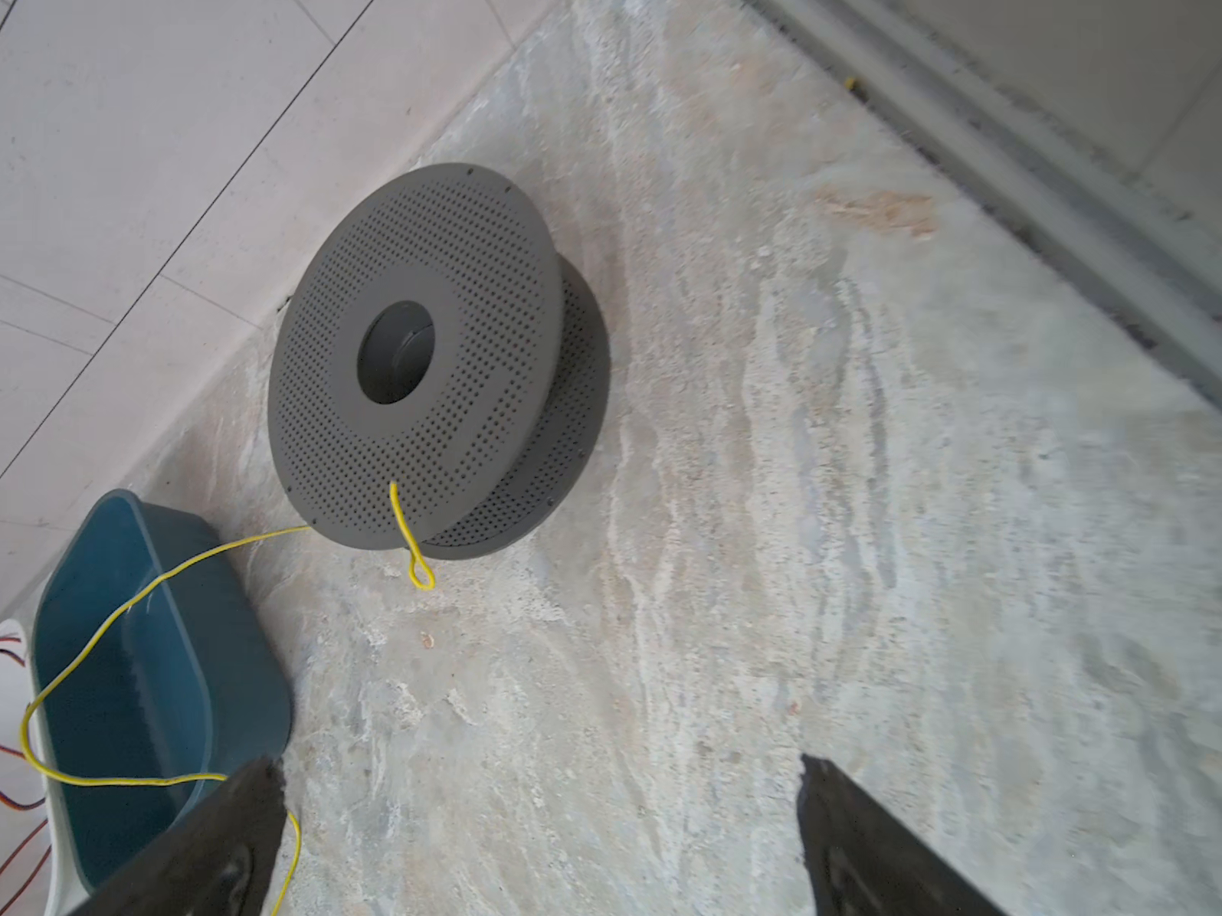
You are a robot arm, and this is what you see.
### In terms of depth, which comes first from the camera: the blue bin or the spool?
spool

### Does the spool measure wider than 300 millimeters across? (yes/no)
No.

